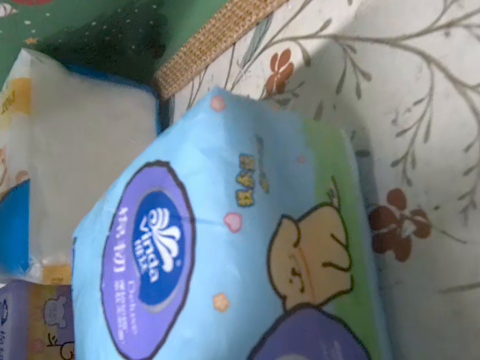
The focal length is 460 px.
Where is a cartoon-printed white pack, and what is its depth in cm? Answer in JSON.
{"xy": [72, 123], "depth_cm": 20.2}
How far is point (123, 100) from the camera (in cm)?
21.8
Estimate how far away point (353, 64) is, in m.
0.141
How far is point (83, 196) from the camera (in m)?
0.200
